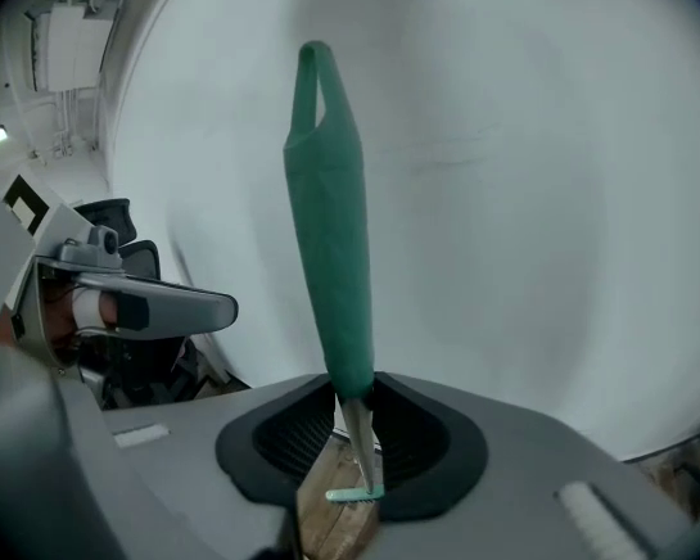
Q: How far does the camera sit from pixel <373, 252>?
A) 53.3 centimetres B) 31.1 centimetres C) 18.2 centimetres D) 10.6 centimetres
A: B) 31.1 centimetres
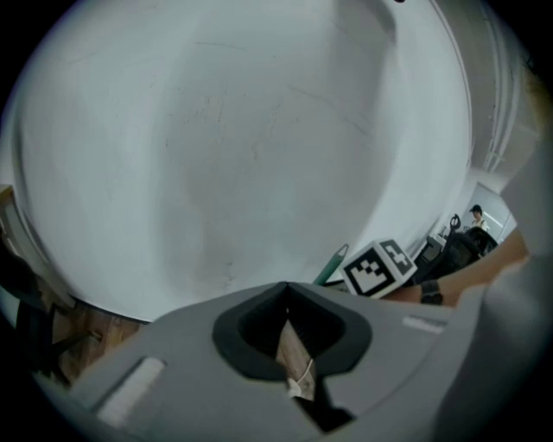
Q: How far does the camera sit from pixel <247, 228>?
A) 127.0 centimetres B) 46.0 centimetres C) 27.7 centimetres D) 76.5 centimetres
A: C) 27.7 centimetres
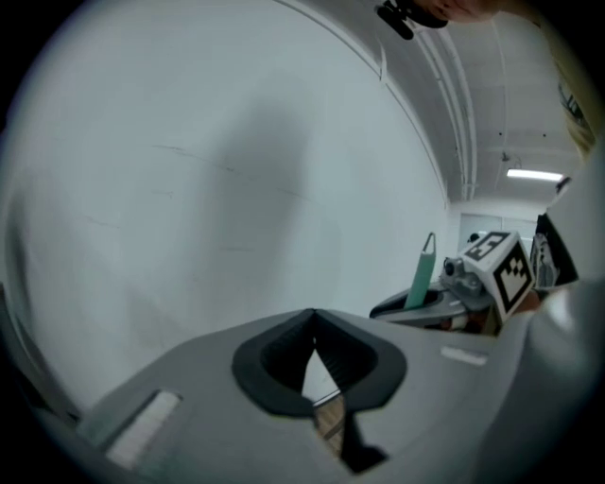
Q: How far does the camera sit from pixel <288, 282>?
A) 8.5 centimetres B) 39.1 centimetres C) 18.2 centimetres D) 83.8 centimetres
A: B) 39.1 centimetres
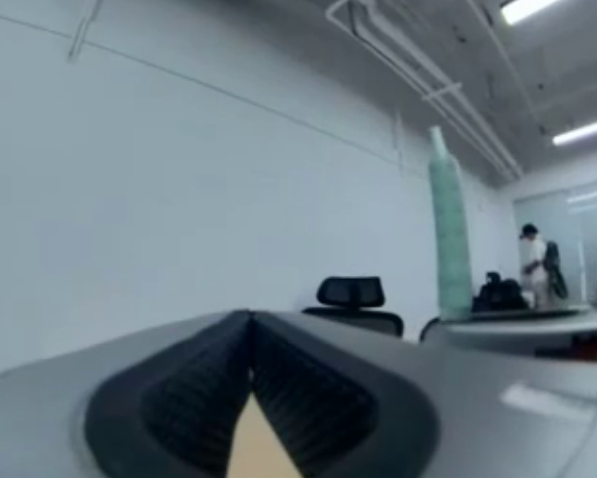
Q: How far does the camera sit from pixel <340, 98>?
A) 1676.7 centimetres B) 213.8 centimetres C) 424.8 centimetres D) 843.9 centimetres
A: B) 213.8 centimetres
